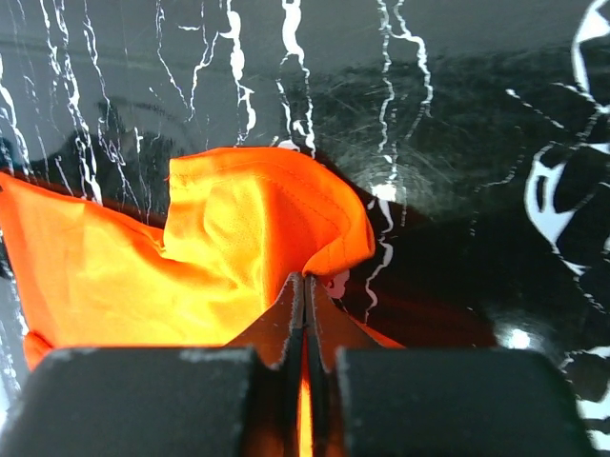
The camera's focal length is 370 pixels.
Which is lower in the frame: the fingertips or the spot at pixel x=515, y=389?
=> The spot at pixel x=515, y=389.
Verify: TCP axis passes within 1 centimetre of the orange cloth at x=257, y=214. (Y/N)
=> N.
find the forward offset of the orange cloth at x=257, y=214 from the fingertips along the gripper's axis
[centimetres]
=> 2.8 centimetres.
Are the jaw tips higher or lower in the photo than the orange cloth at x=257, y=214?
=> Lower.
